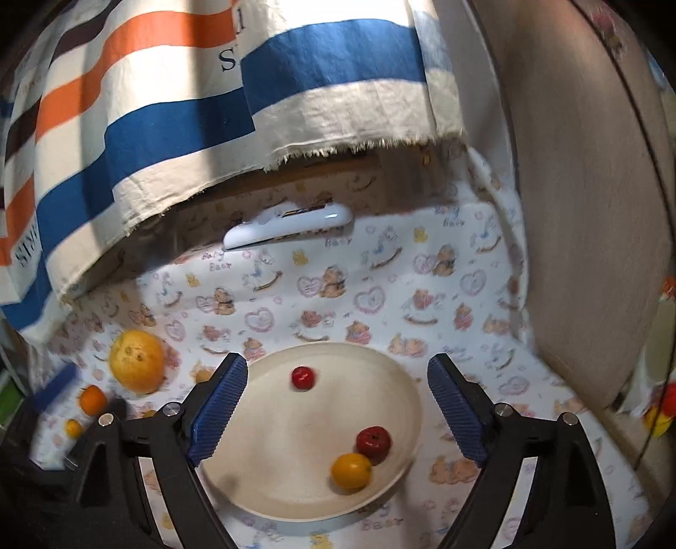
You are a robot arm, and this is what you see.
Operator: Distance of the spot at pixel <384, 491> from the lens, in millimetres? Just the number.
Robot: 118
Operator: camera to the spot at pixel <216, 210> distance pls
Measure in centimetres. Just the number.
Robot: 36.1
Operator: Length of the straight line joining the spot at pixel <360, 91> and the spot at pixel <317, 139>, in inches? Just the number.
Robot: 2.0
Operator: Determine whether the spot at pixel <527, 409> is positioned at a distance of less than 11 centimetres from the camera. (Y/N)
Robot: N
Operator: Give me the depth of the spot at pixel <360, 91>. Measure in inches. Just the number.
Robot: 6.1
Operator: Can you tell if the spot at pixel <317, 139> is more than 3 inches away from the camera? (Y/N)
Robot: Y
